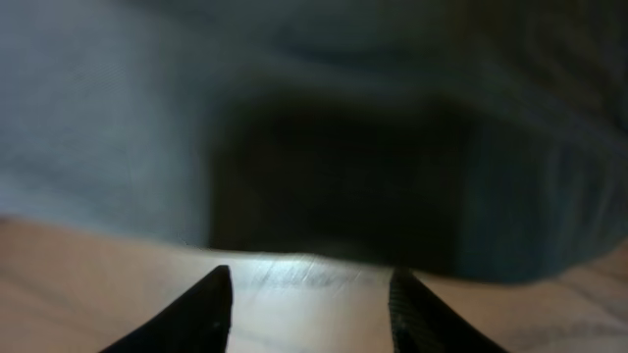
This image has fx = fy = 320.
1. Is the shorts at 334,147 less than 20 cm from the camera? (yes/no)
yes
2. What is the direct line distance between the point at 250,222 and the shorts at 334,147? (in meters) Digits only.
0.044
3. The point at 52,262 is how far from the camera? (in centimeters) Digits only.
14.2
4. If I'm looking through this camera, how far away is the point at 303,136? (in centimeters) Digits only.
11.2
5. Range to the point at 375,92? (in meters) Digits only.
0.105
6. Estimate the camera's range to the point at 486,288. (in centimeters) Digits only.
12.3
